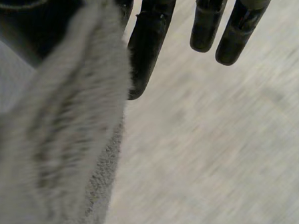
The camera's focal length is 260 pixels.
Between the spot at (272, 6) and the spot at (250, 200), how far is it? Report lengths in centimeters.

About 41.3 centimeters.

What's the camera's distance to the spot at (173, 76)? Report lengths in centimeters.

About 60.7 centimeters.

Quick check: how far is the spot at (173, 76) from the spot at (269, 211)? Report lengths in centimeters.

About 33.3 centimeters.

